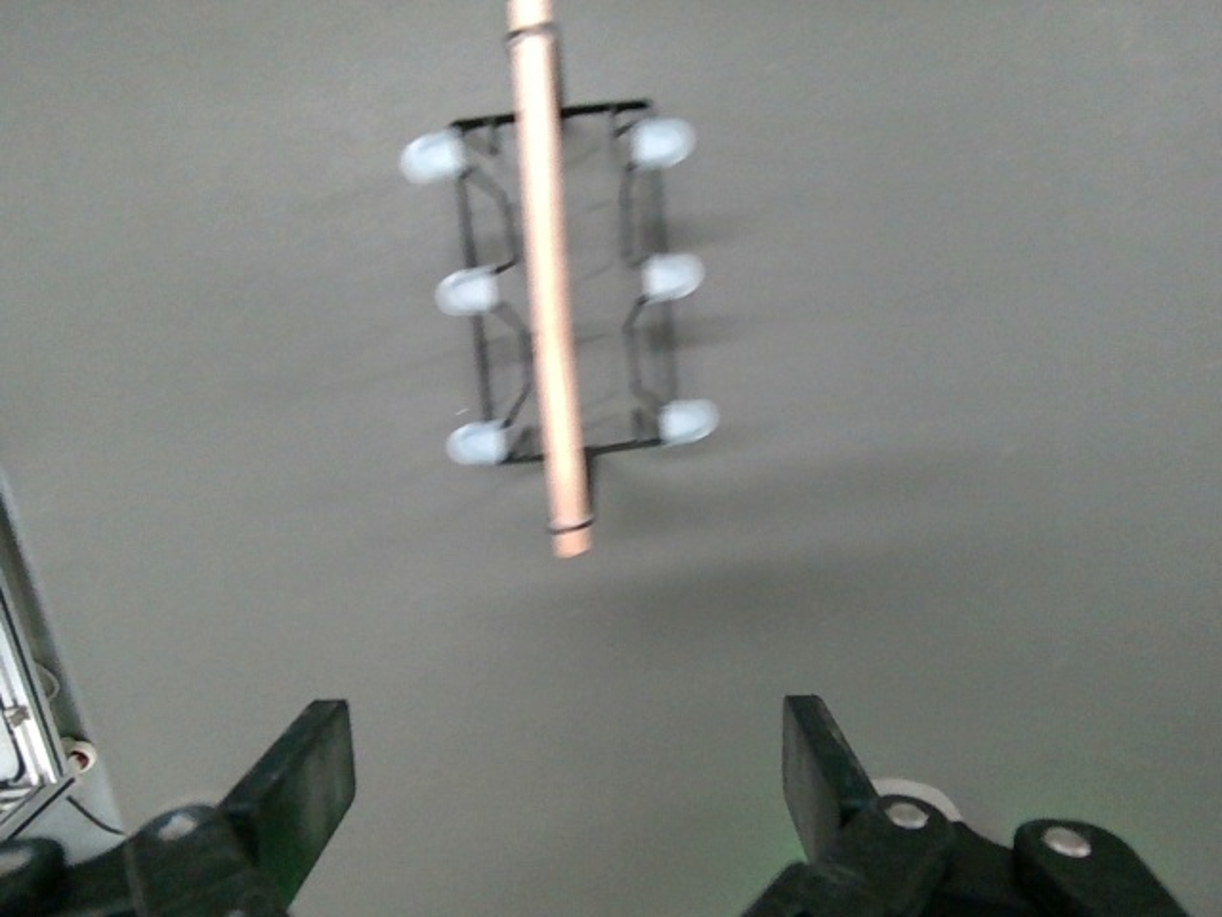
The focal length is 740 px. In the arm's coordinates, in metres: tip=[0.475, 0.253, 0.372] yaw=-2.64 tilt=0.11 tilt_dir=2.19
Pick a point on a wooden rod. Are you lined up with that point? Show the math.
Wooden rod: at (531, 48)
Going straight down, the gripper lands at: (590, 512)
Offset right in the image ≈ -0.020 m
Offset up in the image ≈ 0.206 m
Image right, in the arm's axes = (cos(yaw), sin(yaw)) = (cos(-2.64), sin(-2.64)) = (-0.877, -0.481)
Image up, in the arm's axes = (-sin(yaw), cos(yaw)) = (0.481, -0.877)
Move = offset right · image right + offset up · image up = -0.020 · (-0.877, -0.481) + 0.206 · (0.481, -0.877) = (0.117, -0.171) m
New position = tip + move = (0.475, 0.253) + (0.117, -0.171) = (0.592, 0.082) m
Distance to move = √(0.117² + (-0.171)²) = 0.207 m
Lined up (within 0.02 m)? 0.207 ≥ 0.02, so no
